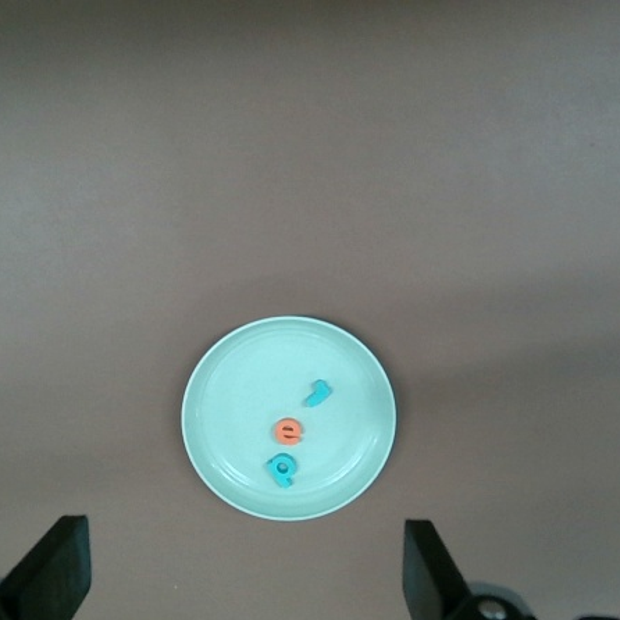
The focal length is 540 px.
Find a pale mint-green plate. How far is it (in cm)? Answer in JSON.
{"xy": [253, 381], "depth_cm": 51.0}
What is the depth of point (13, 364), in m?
0.511
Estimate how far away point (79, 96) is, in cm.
46.9
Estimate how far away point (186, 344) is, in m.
0.508
